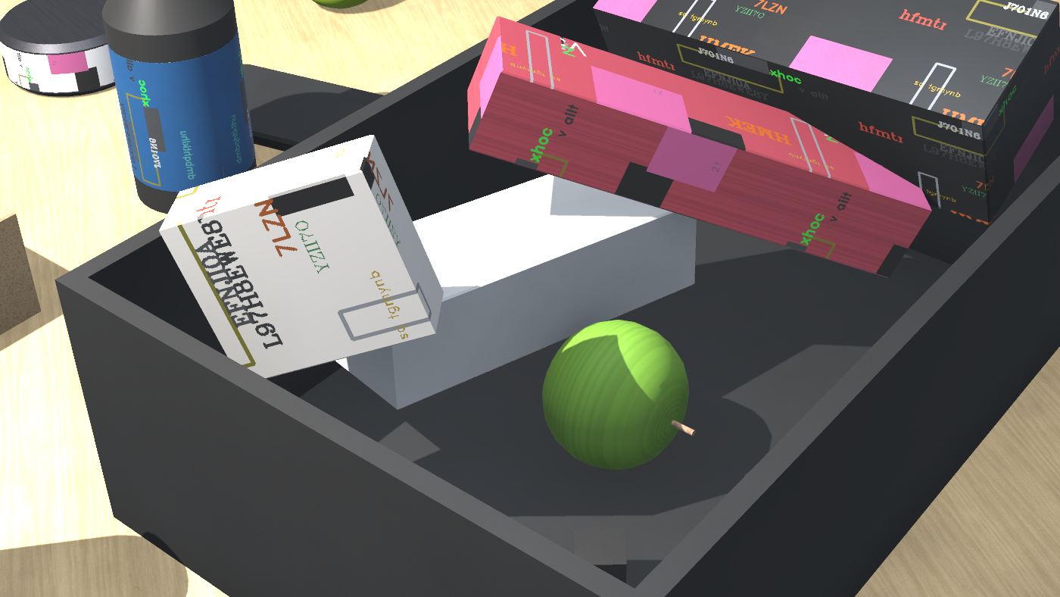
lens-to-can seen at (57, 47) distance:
88 cm
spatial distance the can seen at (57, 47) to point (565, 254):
43 cm
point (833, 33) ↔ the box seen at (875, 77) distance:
3 cm
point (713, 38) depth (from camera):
64 cm
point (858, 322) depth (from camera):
70 cm
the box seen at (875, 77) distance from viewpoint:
60 cm
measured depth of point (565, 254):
60 cm
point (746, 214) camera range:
62 cm
